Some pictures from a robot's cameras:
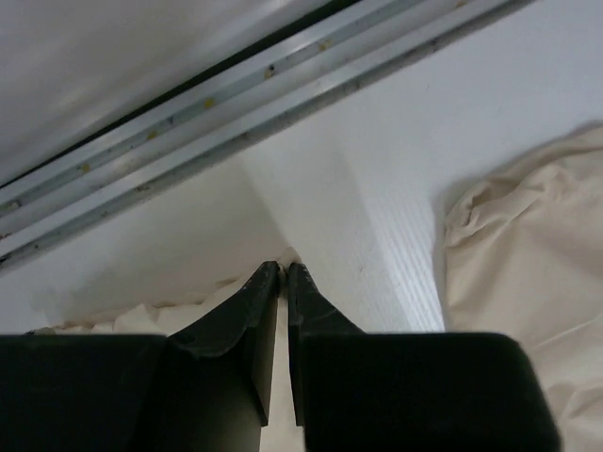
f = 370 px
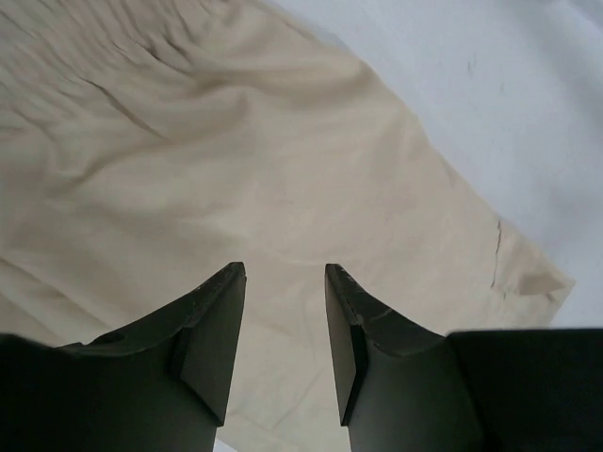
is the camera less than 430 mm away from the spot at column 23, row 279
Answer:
Yes.
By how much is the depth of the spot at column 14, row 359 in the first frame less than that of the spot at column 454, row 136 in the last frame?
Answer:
264 mm.
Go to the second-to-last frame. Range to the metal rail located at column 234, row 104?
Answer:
~227 mm.
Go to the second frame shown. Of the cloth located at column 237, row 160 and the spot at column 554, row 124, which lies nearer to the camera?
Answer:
The cloth located at column 237, row 160.
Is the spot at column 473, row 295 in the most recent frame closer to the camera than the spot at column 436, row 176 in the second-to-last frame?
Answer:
No.
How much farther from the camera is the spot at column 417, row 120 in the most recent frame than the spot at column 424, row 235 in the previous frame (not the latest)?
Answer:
38 mm.
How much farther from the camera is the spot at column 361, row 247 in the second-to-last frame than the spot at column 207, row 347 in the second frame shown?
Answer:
149 mm.
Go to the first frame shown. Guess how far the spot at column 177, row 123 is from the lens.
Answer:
~230 mm.
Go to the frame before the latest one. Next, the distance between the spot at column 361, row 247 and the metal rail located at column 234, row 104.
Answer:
~120 mm.
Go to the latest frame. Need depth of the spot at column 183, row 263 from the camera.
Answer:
~222 mm.
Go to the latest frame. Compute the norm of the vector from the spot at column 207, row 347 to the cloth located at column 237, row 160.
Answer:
~151 mm.
